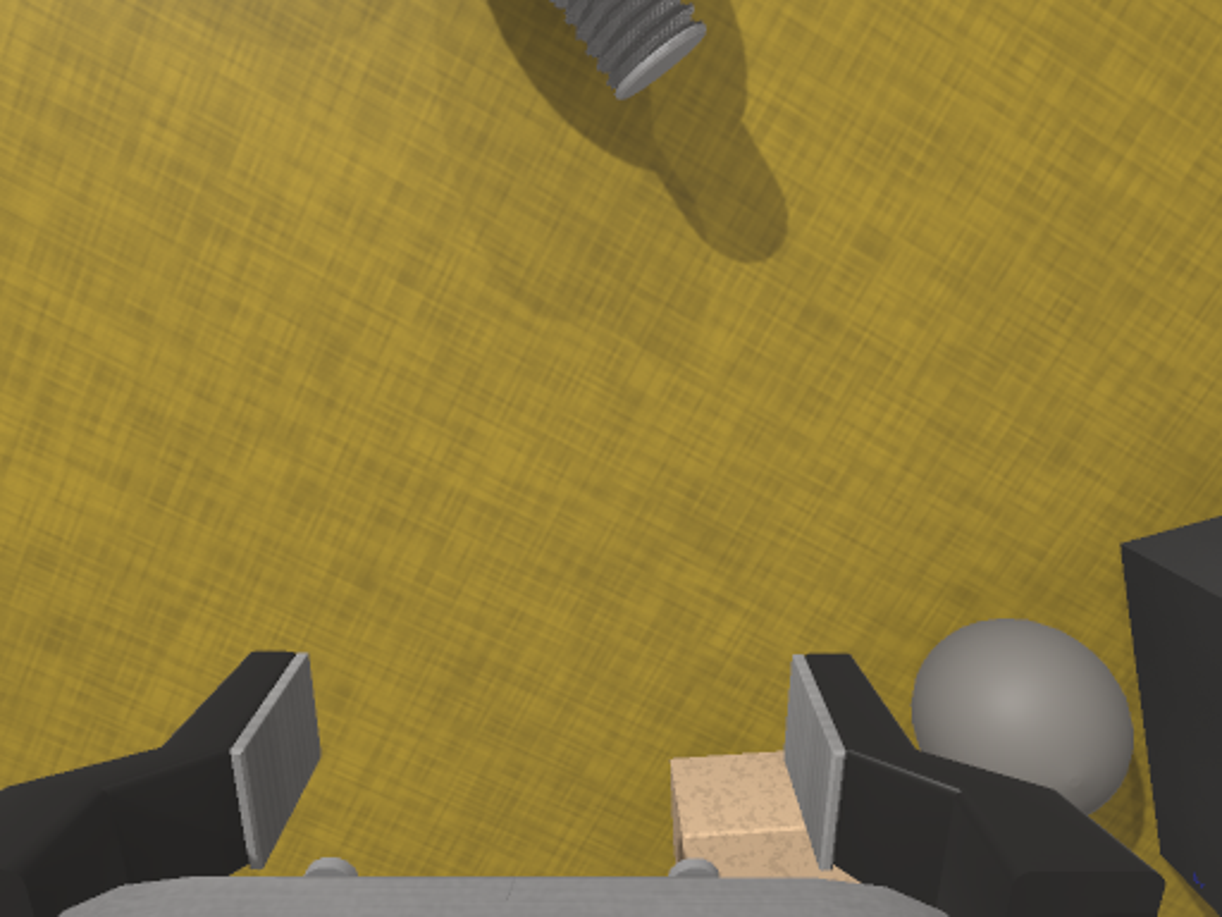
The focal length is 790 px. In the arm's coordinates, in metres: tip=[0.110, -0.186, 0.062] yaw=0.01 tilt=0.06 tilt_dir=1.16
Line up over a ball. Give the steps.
Ball: at (1025, 710)
Where the gripper would land: (567, 500)
Error right in the picture ≈ 0.118 m
Error up in the picture ≈ -0.041 m
Picture right, in the arm's axes = (cos(yaw), sin(yaw)) = (cos(0.01), sin(0.01)) = (1.000, 0.010)
Picture up, in the arm's axes = (-sin(yaw), cos(yaw)) = (-0.010, 1.000)
Move = error right × picture right + error up × picture up = 0.118 × (1.000, 0.010) + (-0.041) × (-0.010, 1.000) = (0.118, -0.040) m
Goal = tip + move = (0.110, -0.186) + (0.118, -0.040) = (0.228, -0.226) m
Length of the move = √(0.118² + (-0.040)²) = 0.125 m
Lined up before the move (within 0.02 m)? 0.125 ≥ 0.02, so no
